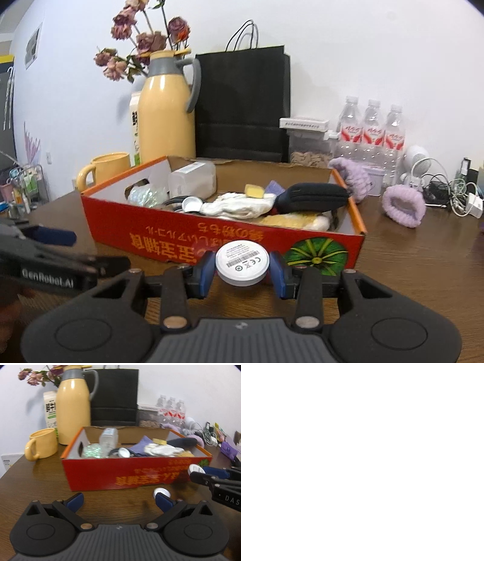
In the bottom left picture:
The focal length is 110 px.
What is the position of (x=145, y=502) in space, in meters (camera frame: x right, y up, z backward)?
(0.045, -0.063, -0.186)

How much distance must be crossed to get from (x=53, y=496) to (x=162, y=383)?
70.4 centimetres

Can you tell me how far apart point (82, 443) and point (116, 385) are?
33.1 centimetres

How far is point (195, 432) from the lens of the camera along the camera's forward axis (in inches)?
23.53

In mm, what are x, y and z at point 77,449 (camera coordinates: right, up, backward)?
(-95, 35, -240)

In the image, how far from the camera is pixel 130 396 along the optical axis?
43.3 centimetres

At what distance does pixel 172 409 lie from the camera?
1.738ft

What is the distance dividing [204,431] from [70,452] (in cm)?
81.3

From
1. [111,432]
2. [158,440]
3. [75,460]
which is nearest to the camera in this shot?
[75,460]

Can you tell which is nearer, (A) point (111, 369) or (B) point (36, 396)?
(A) point (111, 369)

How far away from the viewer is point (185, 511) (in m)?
0.078

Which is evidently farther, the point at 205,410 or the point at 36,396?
the point at 205,410

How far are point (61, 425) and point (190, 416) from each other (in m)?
0.737

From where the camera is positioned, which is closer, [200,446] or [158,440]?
[158,440]

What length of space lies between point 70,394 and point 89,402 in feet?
0.274

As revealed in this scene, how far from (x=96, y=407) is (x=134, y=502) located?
451 mm

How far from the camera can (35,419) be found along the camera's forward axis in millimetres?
536

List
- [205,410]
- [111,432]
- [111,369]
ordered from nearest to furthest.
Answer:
[111,432]
[111,369]
[205,410]

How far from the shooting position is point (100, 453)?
238 millimetres

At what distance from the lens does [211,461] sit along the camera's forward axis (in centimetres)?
34.3

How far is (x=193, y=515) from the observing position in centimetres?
6.3

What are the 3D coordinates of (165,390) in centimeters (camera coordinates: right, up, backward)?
(26.4, 43.4, -50.3)

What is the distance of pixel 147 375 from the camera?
1.495ft
